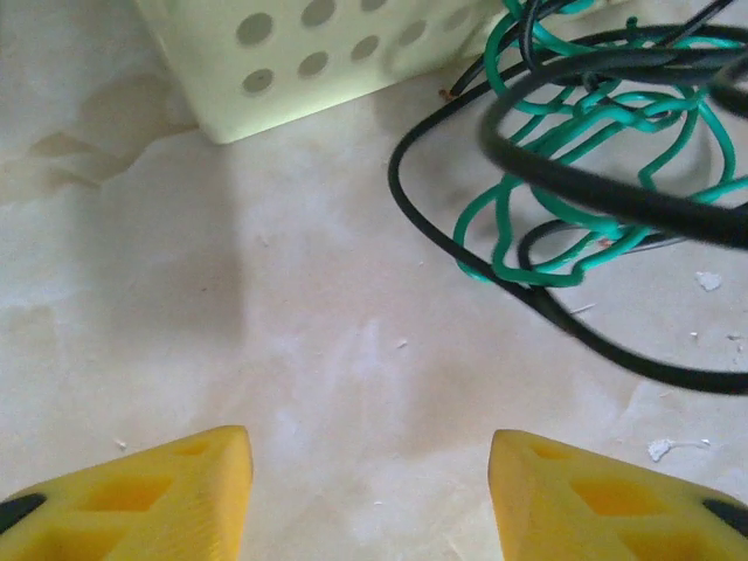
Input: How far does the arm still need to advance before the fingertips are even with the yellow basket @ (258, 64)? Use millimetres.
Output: 45 millimetres
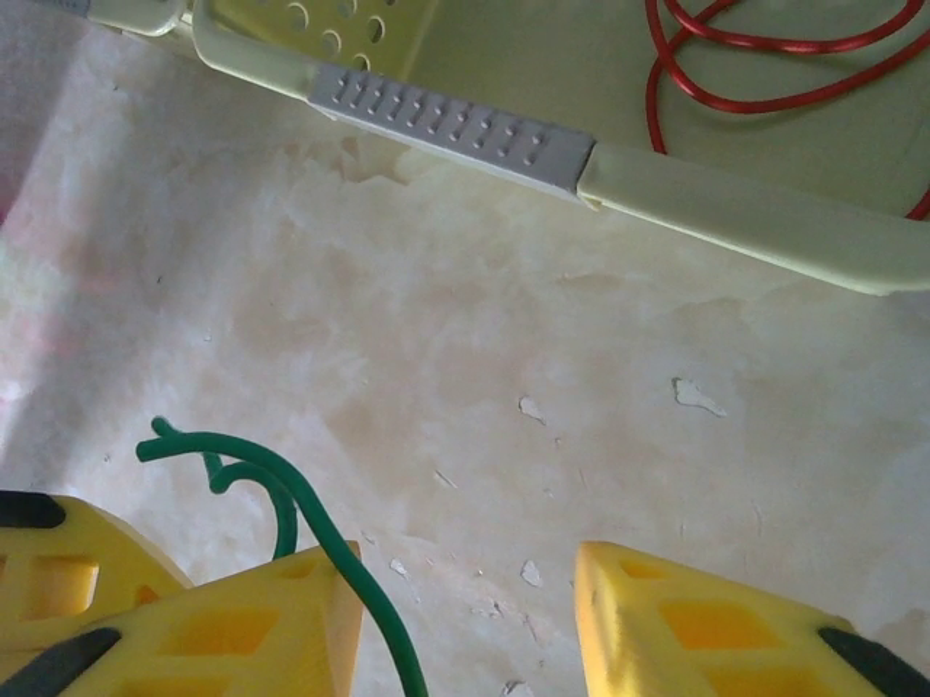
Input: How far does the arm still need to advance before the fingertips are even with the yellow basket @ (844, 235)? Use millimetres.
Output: 14 millimetres
